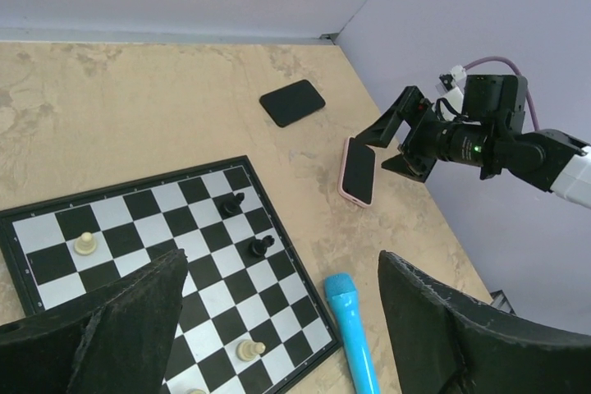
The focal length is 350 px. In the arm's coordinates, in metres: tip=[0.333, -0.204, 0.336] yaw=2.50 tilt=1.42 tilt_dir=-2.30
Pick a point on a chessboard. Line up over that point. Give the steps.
Chessboard: pixel (144, 206)
Spot straight below the gripper: (144, 354)
Offset right in the picture ~ -0.039 m
Offset up in the picture ~ 0.163 m
Picture right, in the arm's axes = (cos(yaw), sin(yaw)) = (cos(2.50), sin(2.50)) = (-0.801, 0.598)
Picture up, in the arm's axes = (-sin(yaw), cos(yaw)) = (-0.598, -0.801)
Move = offset right * picture right + offset up * picture up = -0.039 * (-0.801, 0.598) + 0.163 * (-0.598, -0.801) = (-0.066, -0.154) m
Goal = tip + move = (0.333, -0.204) + (-0.066, -0.154) = (0.267, -0.358) m
Length of the move = sqrt((-0.066)**2 + (-0.154)**2) = 0.168 m
Lined up already (within 0.02 m)? 0.168 >= 0.02, so no
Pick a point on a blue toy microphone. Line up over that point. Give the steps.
Blue toy microphone: pixel (353, 336)
Spot straight below the gripper: (144, 354)
Offset right in the picture ~ 0.269 m
Offset up in the picture ~ 0.040 m
Picture right, in the arm's axes = (cos(yaw), sin(yaw)) = (cos(2.50), sin(2.50)) = (-0.801, 0.598)
Picture up, in the arm's axes = (-sin(yaw), cos(yaw)) = (-0.598, -0.801)
Move = offset right * picture right + offset up * picture up = 0.269 * (-0.801, 0.598) + 0.040 * (-0.598, -0.801) = (-0.239, 0.129) m
Goal = tip + move = (0.333, -0.204) + (-0.239, 0.129) = (0.094, -0.075) m
Length of the move = sqrt((-0.239)**2 + 0.129**2) = 0.272 m
Lined up already (within 0.02 m)? 0.272 >= 0.02, so no
